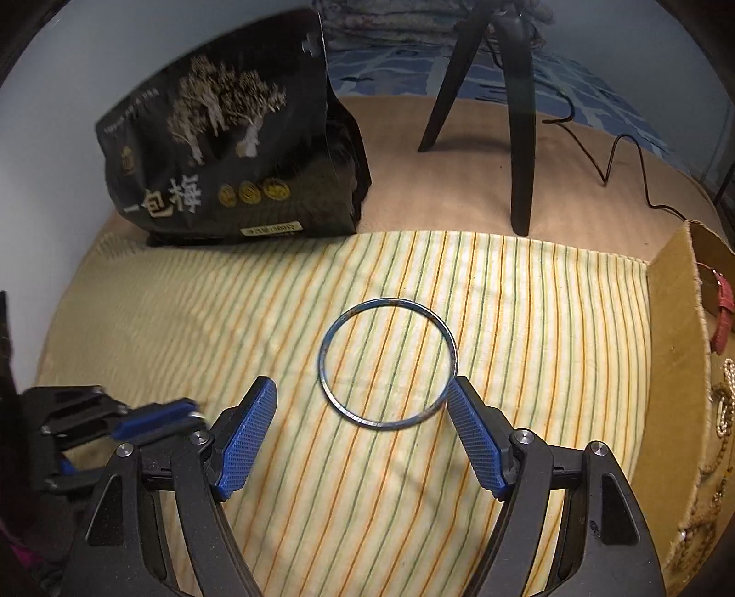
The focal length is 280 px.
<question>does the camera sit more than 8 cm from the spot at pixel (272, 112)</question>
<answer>yep</answer>
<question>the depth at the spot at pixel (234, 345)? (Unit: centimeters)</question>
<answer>15.9 cm</answer>
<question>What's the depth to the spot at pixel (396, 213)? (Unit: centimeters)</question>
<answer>19.2 cm</answer>
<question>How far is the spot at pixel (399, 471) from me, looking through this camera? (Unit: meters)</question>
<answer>0.111 m</answer>
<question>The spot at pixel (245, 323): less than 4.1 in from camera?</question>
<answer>nope</answer>
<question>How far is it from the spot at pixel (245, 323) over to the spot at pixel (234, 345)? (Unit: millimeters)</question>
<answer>16 mm</answer>
